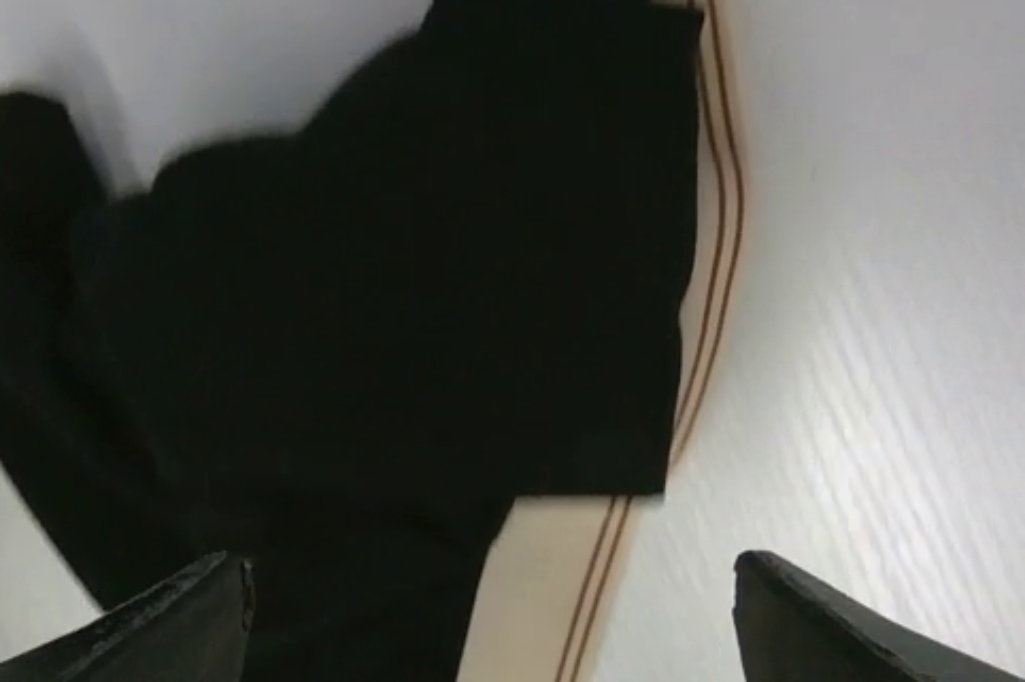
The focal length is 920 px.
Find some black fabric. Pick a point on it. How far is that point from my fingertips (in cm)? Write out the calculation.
Where the fingertips would meet: pixel (485, 570), depth ≈ 15.0 cm
Black fabric: pixel (303, 351), depth ≈ 19.0 cm
Ahead = object depth − fingertip depth = 19.0 − 15.0 = 4.0 cm
Right of the fingertips ≈ -3.8 cm
Down from the fingertips ≈ -4.1 cm
Straight-line distance = √(ahead² + right² + down²) = √(4.0² + (-3.8)² + (-4.1)²) = 6.9 cm
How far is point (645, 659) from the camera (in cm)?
24.4
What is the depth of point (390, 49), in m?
0.187
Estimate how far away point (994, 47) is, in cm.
18.5
